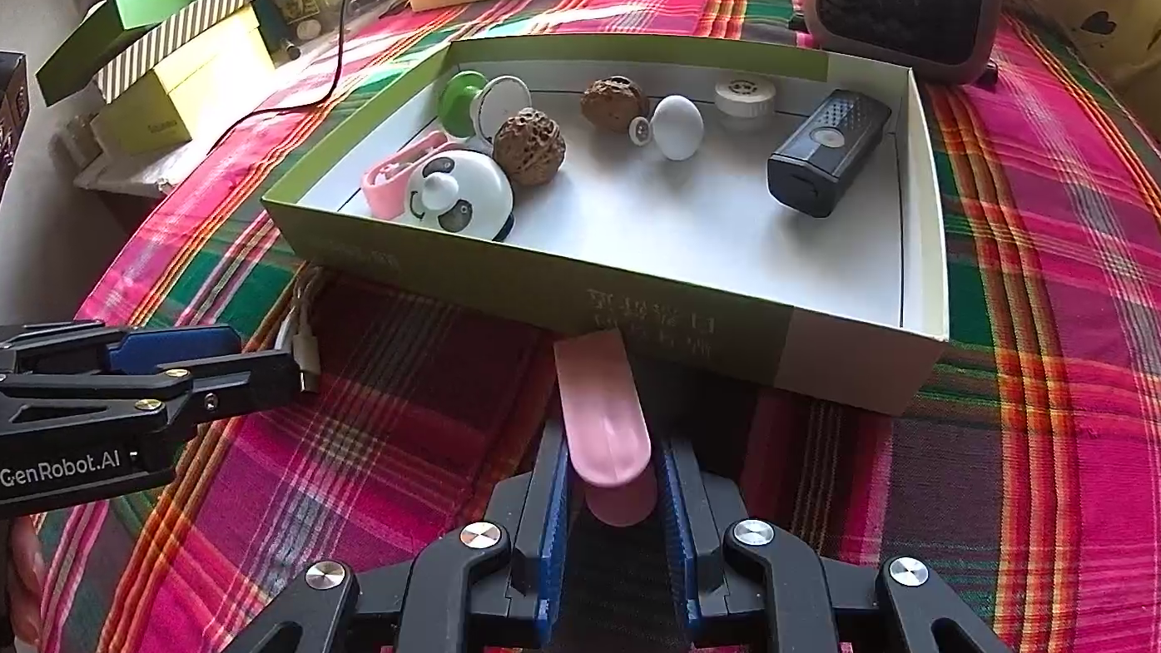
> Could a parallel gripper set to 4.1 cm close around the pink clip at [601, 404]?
Yes.
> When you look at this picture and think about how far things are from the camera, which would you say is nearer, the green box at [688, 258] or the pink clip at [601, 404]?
The pink clip.
